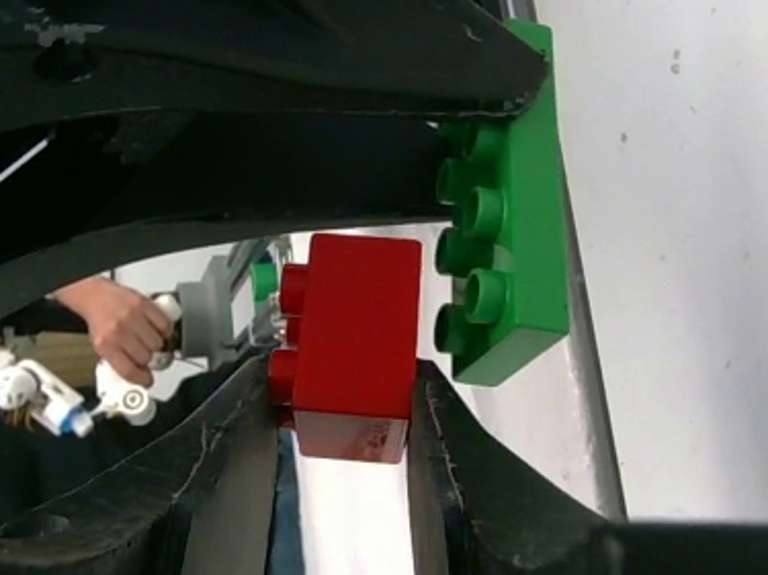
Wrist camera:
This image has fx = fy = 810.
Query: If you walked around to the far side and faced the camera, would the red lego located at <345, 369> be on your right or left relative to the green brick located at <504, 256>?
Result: right
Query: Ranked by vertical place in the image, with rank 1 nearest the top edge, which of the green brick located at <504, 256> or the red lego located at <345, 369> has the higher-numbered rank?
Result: the red lego
